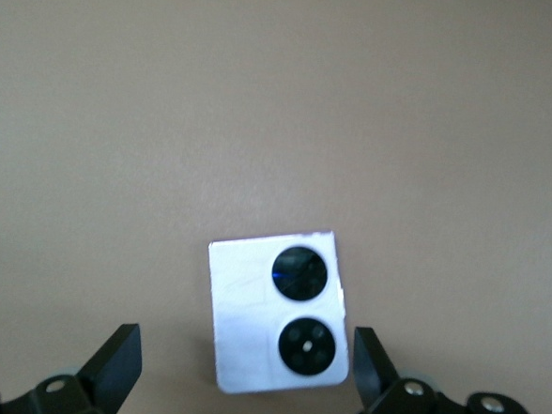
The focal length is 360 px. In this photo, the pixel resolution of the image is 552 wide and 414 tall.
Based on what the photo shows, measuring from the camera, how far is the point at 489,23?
0.836 feet

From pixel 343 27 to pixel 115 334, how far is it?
23.9 cm

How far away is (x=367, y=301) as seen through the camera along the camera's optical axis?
224 mm

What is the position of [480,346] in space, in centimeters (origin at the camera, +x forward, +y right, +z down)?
(21.8, 12.3, 8.4)

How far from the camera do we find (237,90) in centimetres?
24.9

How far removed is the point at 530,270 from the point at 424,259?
0.066 m

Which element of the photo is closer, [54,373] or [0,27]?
[54,373]

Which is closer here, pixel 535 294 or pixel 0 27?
pixel 535 294

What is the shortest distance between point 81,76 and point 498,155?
0.955 feet

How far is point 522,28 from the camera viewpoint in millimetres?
254

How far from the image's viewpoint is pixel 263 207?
9.25 inches

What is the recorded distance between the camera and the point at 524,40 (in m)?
0.252

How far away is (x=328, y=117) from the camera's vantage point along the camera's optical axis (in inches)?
9.63

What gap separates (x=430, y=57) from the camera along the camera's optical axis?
0.251m

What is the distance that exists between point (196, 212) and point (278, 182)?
0.056 meters

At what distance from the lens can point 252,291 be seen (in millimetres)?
207

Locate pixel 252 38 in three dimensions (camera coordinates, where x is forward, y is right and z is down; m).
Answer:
(0.256, -0.017, -0.120)

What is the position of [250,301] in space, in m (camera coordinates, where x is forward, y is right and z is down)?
(0.206, -0.015, 0.054)

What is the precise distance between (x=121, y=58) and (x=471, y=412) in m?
0.277

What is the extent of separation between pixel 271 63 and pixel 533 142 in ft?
0.603

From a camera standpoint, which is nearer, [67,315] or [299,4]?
[67,315]
